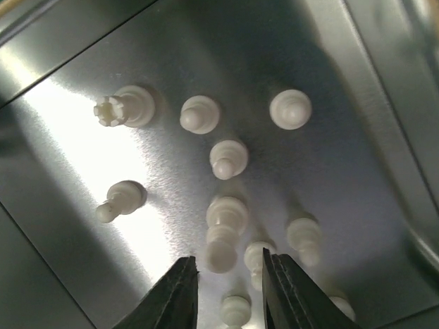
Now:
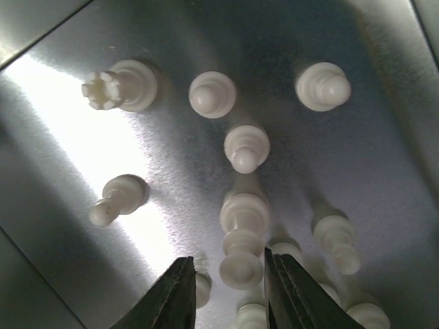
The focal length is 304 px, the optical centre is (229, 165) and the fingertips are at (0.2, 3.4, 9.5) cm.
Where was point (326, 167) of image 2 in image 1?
[297, 176]
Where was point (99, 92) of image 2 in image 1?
[107, 112]
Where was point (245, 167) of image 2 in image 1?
[224, 174]
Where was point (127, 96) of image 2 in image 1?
[130, 115]
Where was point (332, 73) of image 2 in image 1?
[297, 99]
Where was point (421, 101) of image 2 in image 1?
[374, 122]
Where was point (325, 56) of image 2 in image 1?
[294, 84]
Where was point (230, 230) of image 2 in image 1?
[212, 226]
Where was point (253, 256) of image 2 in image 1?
[231, 247]
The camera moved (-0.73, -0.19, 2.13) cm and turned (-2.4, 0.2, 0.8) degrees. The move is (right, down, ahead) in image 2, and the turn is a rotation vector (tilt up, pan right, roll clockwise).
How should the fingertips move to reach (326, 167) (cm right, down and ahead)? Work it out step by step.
Same point in image 1: (297, 176)
Lens distortion: small
Without the rotation = (297, 176) rotated by (2.4, -0.2, -0.8) degrees = (296, 162)
Parallax in x = 296 - 326 = -30 px
Pixels from centre = 296 - 229 = 67 px
Depth = (focal length * move right - pixels from centre * move ahead) / parallax = (304 * (-0.73) - 67 * 2.13) / (-30) = (-221.92 - 142.71) / (-30) = -364.63 / (-30) = 12.2 cm
Right of the camera = (x - centre x) * depth / focal length = (326 - 229) * 12.2 / 304 = 3.9 cm
Down from the camera = (y - centre y) * depth / focal length = (167 - 165) * 12.2 / 304 = 0.1 cm
Offset = (right, down, depth) - fingertips = (3.9, 0.1, 12.2) - (0.2, 3.4, 9.5) = (3.7, -3.3, 2.7) cm
Between the fingers? no
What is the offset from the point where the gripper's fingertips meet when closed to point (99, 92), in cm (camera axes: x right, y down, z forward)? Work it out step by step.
Same point in image 1: (107, 112)
Lens distortion: small
Without the rotation = (107, 112) rotated by (2.4, -0.2, -0.8) degrees = (104, 100)
Parallax in y = 100 - 92 = 8 px, too small to triangulate
Depth by eye: about 8.5 cm
Right of the camera = (x - centre x) * depth / focal length = (99 - 229) * 8.5 / 304 = -3.6 cm
Down from the camera = (y - centre y) * depth / focal length = (92 - 165) * 8.5 / 304 = -2.0 cm
Offset = (right, down, depth) - fingertips = (-3.6, -2.0, 8.5) - (0.2, 3.4, 9.5) = (-3.8, -5.4, -1.0) cm
Between the fingers? no
